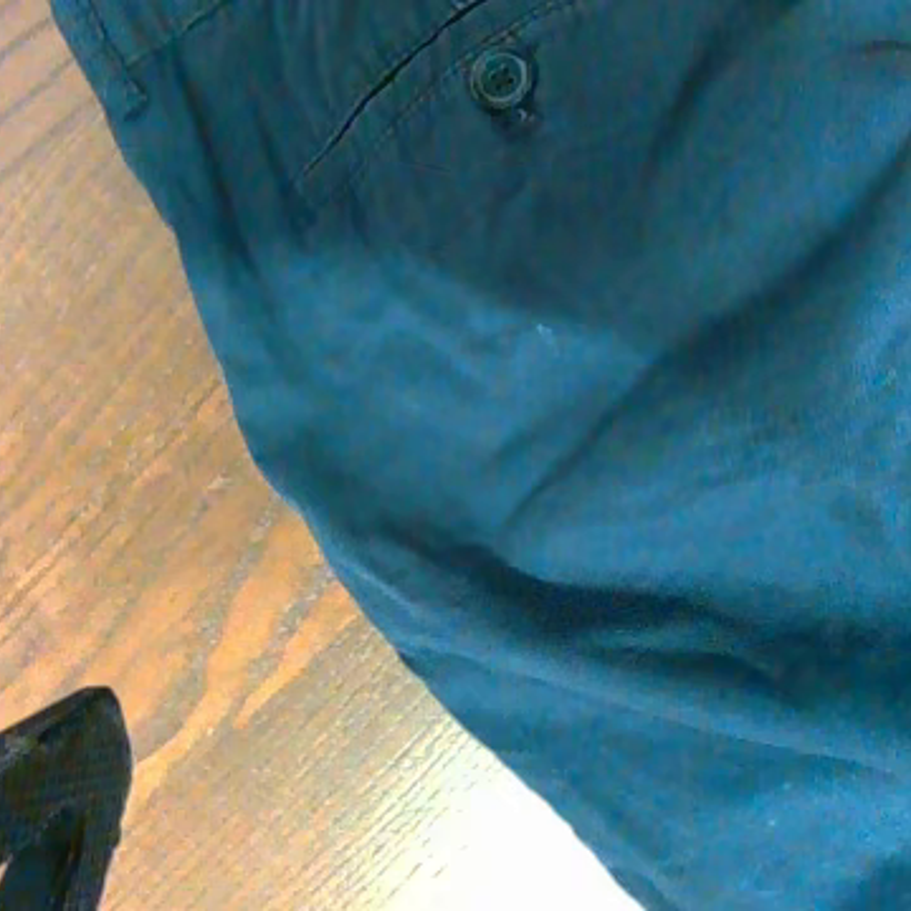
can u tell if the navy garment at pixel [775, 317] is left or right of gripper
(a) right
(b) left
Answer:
(a)
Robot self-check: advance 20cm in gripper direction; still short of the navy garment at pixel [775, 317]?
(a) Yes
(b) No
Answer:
(b)
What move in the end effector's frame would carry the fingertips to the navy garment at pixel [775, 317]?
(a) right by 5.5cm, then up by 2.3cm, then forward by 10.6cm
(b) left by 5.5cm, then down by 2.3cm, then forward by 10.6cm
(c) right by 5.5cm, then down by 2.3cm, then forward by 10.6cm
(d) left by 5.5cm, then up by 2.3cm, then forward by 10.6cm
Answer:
(a)
